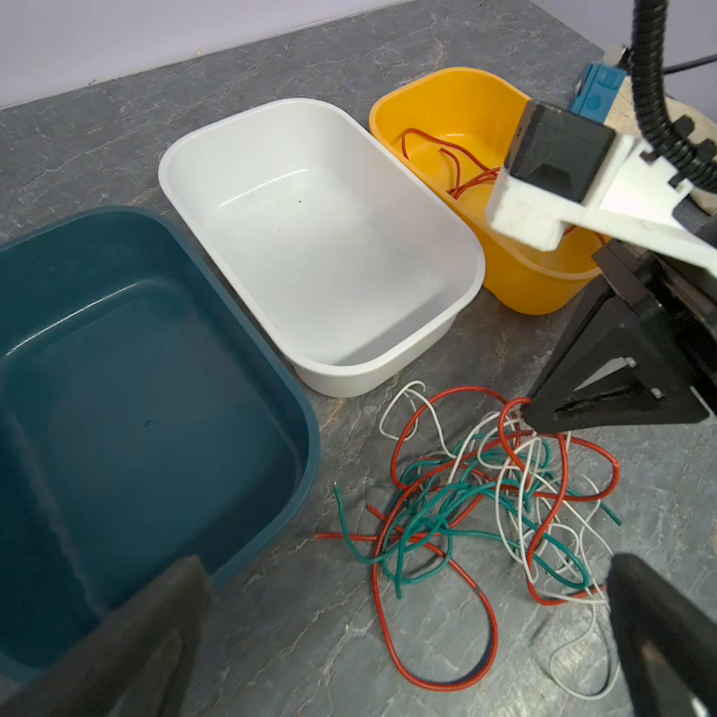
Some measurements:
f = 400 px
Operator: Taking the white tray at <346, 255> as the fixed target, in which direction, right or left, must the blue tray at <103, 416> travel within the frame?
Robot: Right
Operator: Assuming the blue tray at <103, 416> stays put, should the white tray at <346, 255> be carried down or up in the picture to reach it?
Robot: Down
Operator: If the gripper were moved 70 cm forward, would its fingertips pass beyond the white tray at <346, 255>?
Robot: Yes
